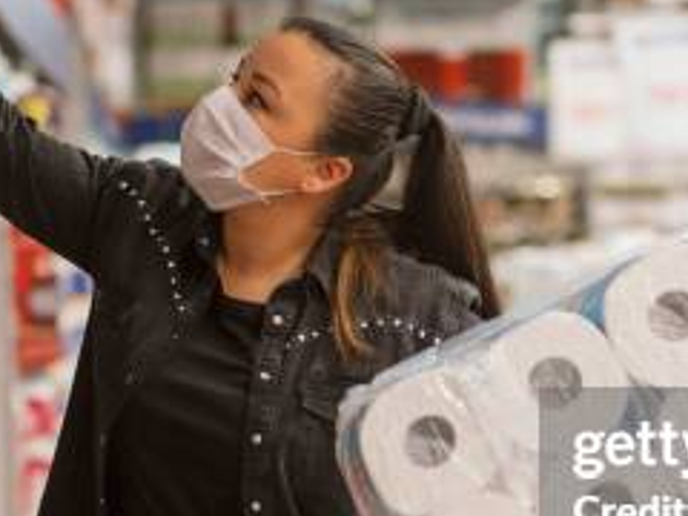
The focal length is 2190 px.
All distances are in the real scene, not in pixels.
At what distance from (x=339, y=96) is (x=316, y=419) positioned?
0.41 meters

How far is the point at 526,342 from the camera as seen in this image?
181 centimetres

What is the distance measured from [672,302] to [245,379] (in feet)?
3.35

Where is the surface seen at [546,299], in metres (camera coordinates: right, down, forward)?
(0.17, 0.04, 1.89)

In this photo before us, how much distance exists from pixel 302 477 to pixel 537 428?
3.02ft

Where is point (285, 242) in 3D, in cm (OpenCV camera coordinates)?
(-8, -2, 284)

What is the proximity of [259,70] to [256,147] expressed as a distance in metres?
0.11

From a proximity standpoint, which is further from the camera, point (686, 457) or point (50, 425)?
point (50, 425)

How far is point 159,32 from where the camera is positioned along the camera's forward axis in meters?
15.7

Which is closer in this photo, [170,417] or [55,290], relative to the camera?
[170,417]

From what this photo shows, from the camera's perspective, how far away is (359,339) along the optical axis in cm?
273

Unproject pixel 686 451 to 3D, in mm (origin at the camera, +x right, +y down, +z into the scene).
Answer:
(283, 160, 1804)

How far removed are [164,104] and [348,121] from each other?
504 inches

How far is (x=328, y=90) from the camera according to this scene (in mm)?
2779

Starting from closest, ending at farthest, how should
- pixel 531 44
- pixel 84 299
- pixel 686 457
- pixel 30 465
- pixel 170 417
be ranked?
pixel 686 457 → pixel 170 417 → pixel 30 465 → pixel 84 299 → pixel 531 44

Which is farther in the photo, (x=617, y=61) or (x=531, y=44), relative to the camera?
(x=531, y=44)

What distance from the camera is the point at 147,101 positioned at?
15687 millimetres

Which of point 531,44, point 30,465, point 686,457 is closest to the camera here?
point 686,457

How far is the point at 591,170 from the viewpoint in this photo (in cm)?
1466

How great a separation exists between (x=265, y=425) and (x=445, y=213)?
408mm

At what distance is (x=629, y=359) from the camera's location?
1806 millimetres

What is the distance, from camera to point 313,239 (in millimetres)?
2864

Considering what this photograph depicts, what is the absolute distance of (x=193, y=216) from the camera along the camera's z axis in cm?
285
